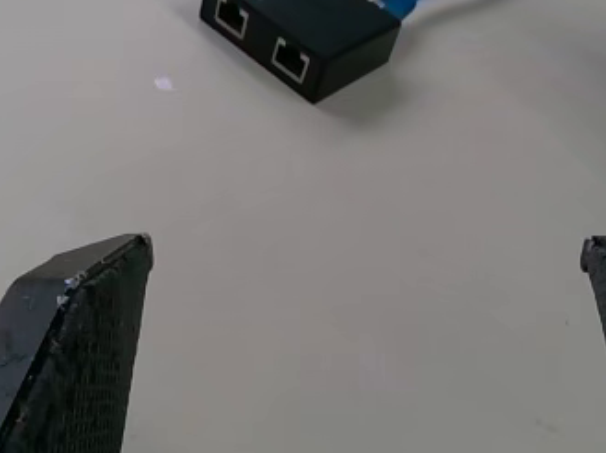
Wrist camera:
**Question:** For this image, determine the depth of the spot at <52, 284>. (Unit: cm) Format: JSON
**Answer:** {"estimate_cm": 7.5}

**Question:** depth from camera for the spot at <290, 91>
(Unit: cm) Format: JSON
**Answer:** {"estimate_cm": 24.8}

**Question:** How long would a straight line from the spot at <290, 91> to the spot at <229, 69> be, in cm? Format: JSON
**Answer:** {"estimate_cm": 2.2}

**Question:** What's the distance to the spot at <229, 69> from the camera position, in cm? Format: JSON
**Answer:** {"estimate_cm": 24.6}

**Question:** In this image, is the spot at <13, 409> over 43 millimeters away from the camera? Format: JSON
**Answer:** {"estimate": true}

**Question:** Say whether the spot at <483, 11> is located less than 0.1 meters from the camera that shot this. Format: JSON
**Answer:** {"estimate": false}

